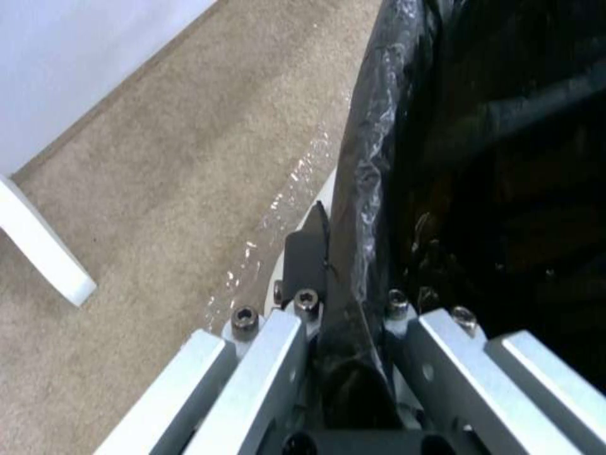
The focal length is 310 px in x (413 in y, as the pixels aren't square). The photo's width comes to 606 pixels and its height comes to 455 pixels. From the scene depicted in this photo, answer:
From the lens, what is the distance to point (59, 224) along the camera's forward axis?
35.2 centimetres

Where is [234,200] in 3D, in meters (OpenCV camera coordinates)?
(-0.088, -0.026, 0.397)

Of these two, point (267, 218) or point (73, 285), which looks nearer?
point (73, 285)

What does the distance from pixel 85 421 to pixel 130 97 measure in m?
0.301

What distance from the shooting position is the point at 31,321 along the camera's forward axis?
31.5 cm

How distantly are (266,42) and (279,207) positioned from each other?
0.220 meters

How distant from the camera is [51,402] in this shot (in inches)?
11.68

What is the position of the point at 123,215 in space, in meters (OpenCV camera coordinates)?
(-0.214, -0.011, 0.366)

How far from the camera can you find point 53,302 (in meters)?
0.324

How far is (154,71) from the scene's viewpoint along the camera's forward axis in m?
0.434

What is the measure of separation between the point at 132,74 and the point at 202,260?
0.217 m

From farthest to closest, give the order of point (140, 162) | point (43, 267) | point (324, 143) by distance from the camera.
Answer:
point (324, 143) → point (140, 162) → point (43, 267)

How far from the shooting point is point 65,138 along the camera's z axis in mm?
374

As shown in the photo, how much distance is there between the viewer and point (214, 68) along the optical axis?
456 millimetres

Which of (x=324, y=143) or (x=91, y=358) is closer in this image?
(x=91, y=358)

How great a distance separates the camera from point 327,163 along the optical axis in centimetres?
43.8

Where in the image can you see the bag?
(492, 158)

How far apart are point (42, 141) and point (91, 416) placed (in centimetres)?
23.2
